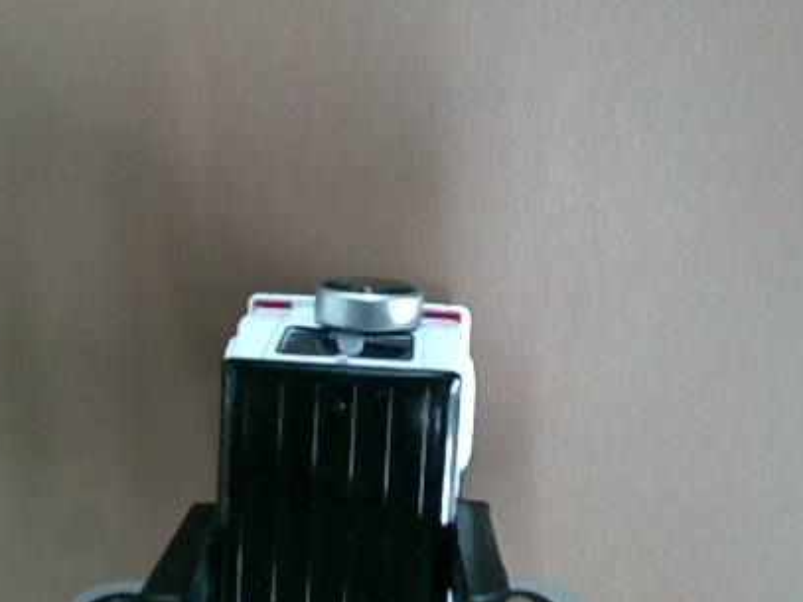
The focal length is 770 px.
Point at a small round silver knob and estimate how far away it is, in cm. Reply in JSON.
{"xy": [364, 304], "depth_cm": 14.2}
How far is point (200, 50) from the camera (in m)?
0.18
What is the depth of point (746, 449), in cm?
17.9
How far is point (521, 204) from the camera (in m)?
0.18
